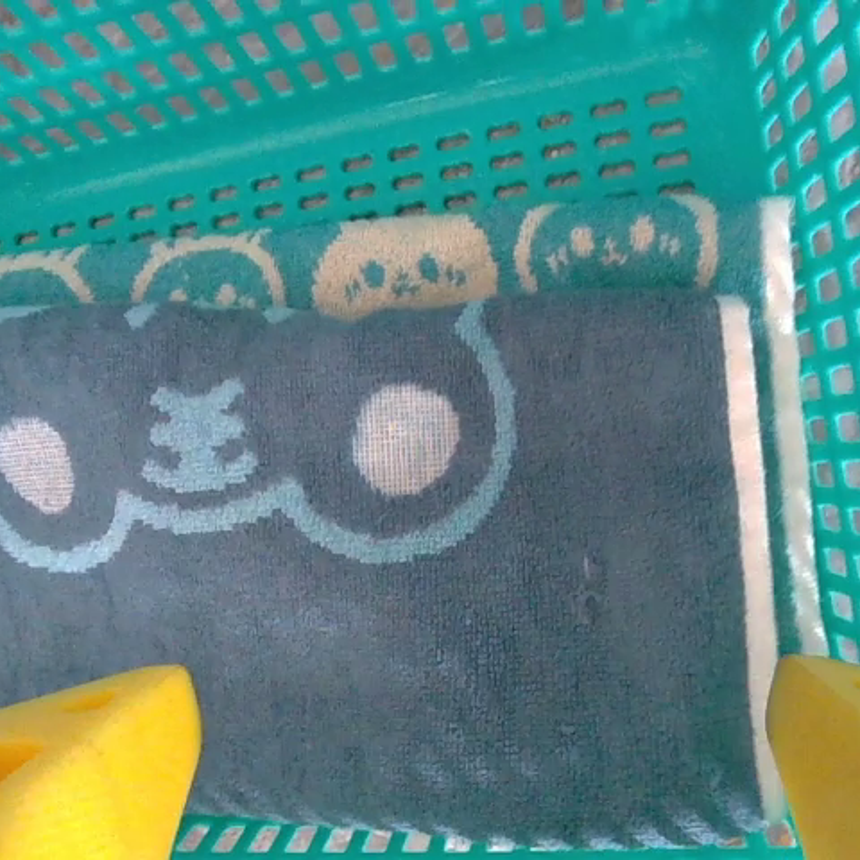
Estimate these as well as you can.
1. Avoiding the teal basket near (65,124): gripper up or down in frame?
Down
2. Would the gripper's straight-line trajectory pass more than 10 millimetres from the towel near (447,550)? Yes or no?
Yes
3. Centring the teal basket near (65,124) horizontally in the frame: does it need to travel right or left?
Right
